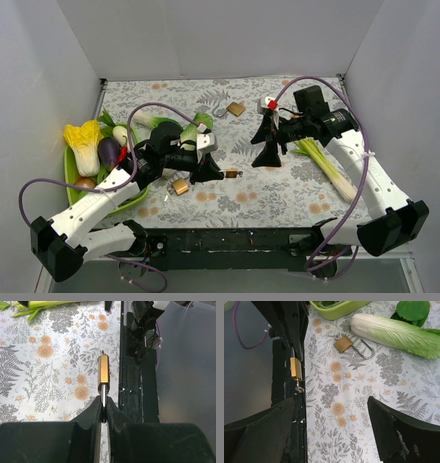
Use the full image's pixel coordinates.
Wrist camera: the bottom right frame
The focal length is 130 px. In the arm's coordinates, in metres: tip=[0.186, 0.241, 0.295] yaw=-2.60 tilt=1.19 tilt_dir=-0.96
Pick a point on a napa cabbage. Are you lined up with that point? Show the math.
Napa cabbage: at (396, 333)
Where the gripper would land if lowered vertically: (347, 417)
Offset right in the image ≈ 0.153 m
Offset up in the image ≈ 0.230 m
Image right, in the arm's axes = (cos(yaw), sin(yaw)) = (cos(-2.60), sin(-2.60)) = (-0.857, -0.516)
Image up, in the arm's axes = (-sin(yaw), cos(yaw)) = (0.516, -0.857)
Move = offset right · image right + offset up · image up = 0.153 · (-0.857, -0.516) + 0.230 · (0.516, -0.857) = (-0.012, -0.276) m
Target = tip + move = (0.186, 0.241) + (-0.012, -0.276) = (0.174, -0.035) m
Length of the move = √((-0.012)² + (-0.276)²) = 0.276 m
Lined up (within 0.02 m)? 0.276 ≥ 0.02, so no
